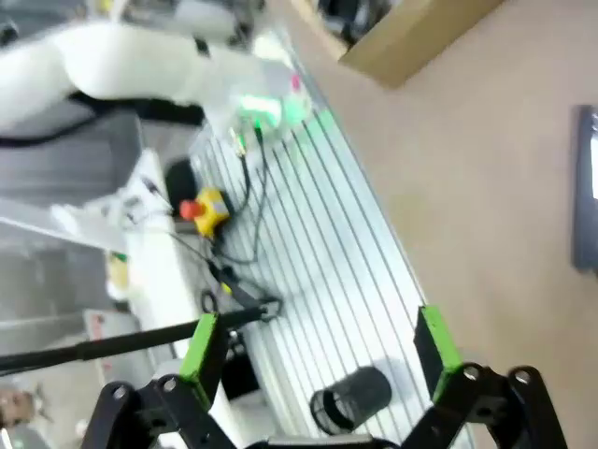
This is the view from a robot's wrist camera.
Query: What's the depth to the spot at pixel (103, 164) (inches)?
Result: 125.3 in.
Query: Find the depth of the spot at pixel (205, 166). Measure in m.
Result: 0.798 m.
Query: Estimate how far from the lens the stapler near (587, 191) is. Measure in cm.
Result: 16.8 cm.
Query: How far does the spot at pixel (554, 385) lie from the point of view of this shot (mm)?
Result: 199 mm.
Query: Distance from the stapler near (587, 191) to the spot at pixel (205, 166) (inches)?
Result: 30.3 in.
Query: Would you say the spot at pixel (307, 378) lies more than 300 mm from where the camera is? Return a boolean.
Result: True
